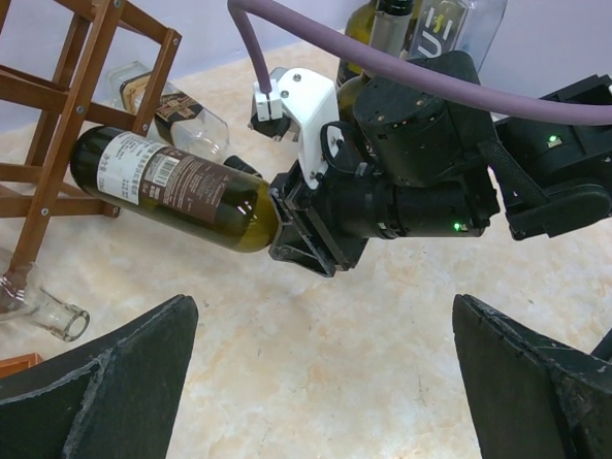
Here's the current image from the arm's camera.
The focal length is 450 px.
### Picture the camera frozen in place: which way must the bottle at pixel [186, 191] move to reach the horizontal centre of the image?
right

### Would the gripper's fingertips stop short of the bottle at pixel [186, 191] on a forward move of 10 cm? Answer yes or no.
yes

